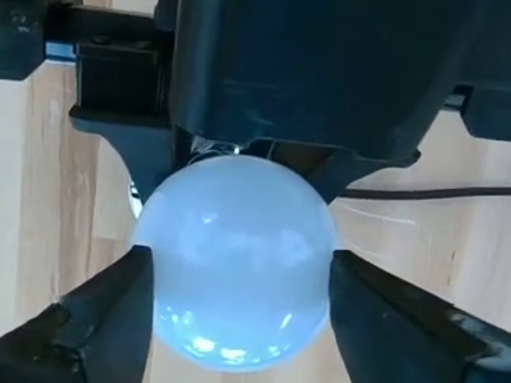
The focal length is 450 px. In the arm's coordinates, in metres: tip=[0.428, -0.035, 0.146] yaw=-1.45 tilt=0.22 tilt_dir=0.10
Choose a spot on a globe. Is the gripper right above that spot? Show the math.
Globe: pixel (228, 274)
Spot straight below the gripper: (243, 267)
Offset right in the picture ~ -0.003 m
Offset up in the picture ~ -0.001 m
Picture right, in the arm's axes = (cos(yaw), sin(yaw)) = (cos(-1.45), sin(-1.45)) = (0.121, -0.993)
Picture up, in the arm's axes = (-sin(yaw), cos(yaw)) = (0.993, 0.121)
Move = offset right * picture right + offset up * picture up = -0.003 * (0.121, -0.993) + (-0.001) * (0.993, 0.121) = (-0.001, 0.003) m
Goal = tip + move = (0.428, -0.035) + (-0.001, 0.003) = (0.427, -0.032) m
Distance to move = sqrt((-0.001)**2 + 0.003**2) = 0.003 m
Lined up (within 0.02 m)? 0.003 < 0.02, so yes
